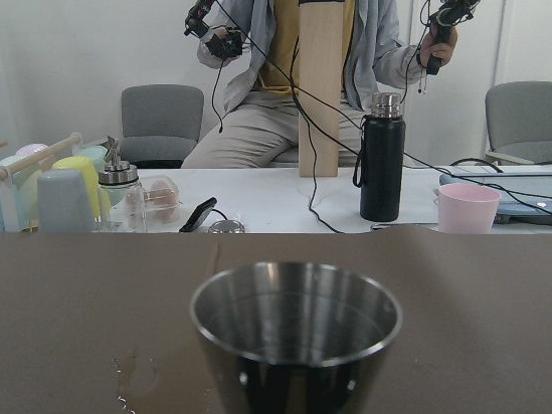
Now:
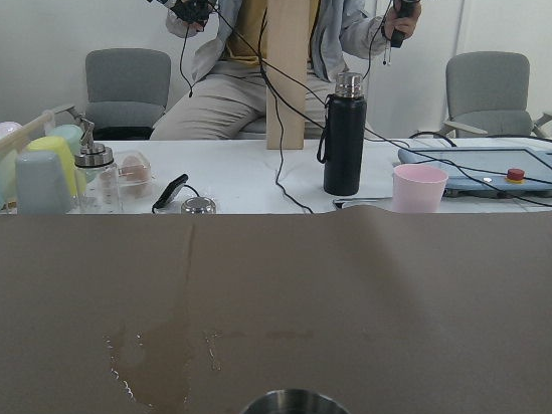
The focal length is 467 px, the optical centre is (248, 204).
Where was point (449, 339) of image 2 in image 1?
[521, 372]
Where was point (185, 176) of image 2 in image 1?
[214, 199]
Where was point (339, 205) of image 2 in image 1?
[378, 229]
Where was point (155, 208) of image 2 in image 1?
[181, 232]
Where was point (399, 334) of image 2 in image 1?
[459, 365]
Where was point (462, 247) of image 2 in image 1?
[524, 269]
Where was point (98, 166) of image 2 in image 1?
[121, 183]
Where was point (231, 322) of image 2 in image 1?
hidden
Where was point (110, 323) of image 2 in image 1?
[121, 344]
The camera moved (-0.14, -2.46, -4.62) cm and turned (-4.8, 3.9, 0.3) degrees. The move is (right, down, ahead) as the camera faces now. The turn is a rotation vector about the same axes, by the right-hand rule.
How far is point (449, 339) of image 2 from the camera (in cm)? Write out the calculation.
Match in image 1: (521, 372)
Lens distortion: small
Corrected for the turn = (521, 372) rotated by (4.8, -3.9, -0.3) degrees = (474, 323)
Shift in x = 474 - 449 = 25 px
Pixels from centre = 474 - 248 = 226 px
Depth = (focal length * move right - pixels from centre * move ahead) / shift = (467 * (-0.14) - 226 * (-4.62)) / 25 = (-65.38 - (-1044.12)) / 25 = 978.74 / 25 = 39.1 cm
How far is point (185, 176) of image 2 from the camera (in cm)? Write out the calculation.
Match in image 1: (214, 199)
Lens distortion: small
Corrected for the turn = (214, 199) rotated by (4.8, -3.9, -0.3) degrees = (181, 160)
Shift in y = 160 - 176 = -16 px
Pixels from centre = 160 - 204 = -44 px
Depth = (focal length * move down - pixels from centre * move ahead) / shift = (467 * (-2.46) - (-44) * (-4.62)) / (-16) = (-1148.82 - 203.28) / (-16) = -1352.1 / (-16) = 84.5 cm
